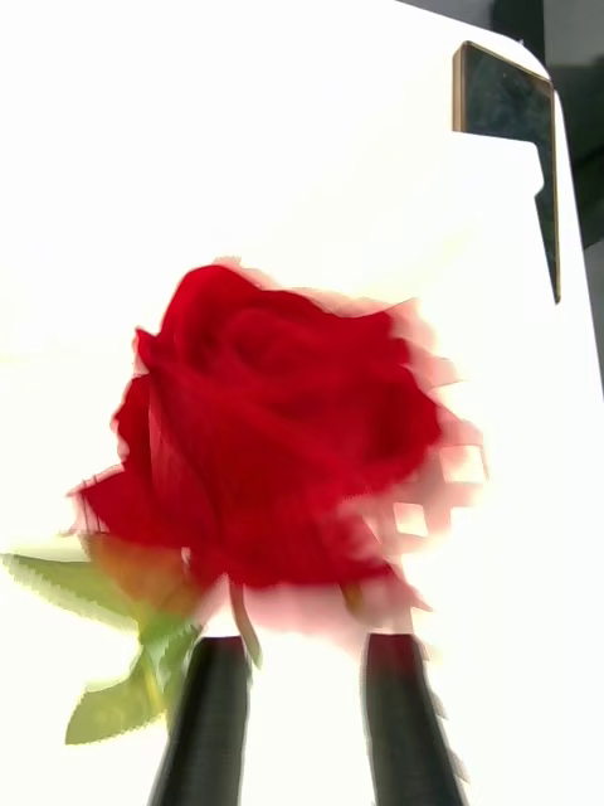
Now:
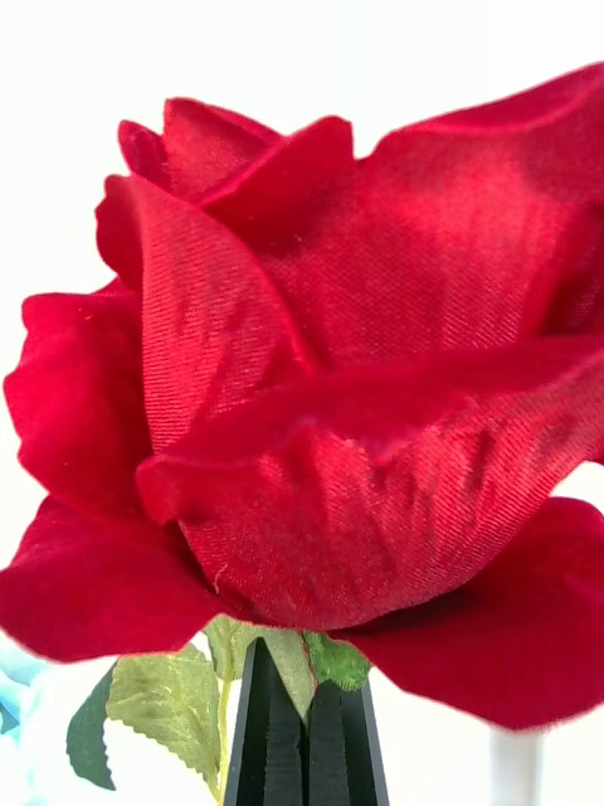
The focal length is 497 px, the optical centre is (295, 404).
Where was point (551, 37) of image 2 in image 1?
out of view
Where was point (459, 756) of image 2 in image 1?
out of view
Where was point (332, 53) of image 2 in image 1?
out of view
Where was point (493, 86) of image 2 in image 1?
out of view
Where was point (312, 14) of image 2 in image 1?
out of view
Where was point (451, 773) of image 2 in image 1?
out of view
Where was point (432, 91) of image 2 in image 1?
out of view
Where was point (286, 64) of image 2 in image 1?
out of view
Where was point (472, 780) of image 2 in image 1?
out of view
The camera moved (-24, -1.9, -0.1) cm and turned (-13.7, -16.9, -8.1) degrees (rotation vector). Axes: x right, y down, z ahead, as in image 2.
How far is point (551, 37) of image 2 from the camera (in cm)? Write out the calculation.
Same point in image 1: out of view, so can't triangulate
Estimated depth ≈ 20.2 cm
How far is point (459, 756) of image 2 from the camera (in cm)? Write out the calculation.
Same point in image 1: out of view, so can't triangulate
Estimated depth ≈ 24.7 cm
